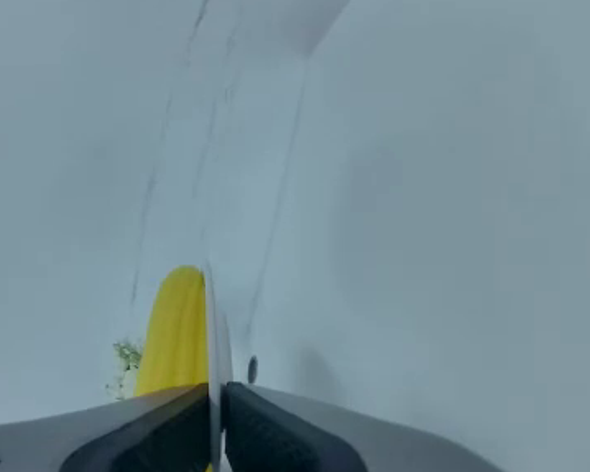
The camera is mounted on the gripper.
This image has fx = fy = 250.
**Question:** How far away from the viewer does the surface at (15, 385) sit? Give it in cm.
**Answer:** 37.1 cm

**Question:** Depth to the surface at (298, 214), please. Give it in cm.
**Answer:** 51.8 cm

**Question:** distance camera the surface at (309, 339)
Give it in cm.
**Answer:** 35.3 cm

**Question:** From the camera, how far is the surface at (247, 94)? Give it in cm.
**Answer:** 59.7 cm

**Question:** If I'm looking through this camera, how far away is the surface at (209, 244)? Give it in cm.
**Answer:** 58.5 cm

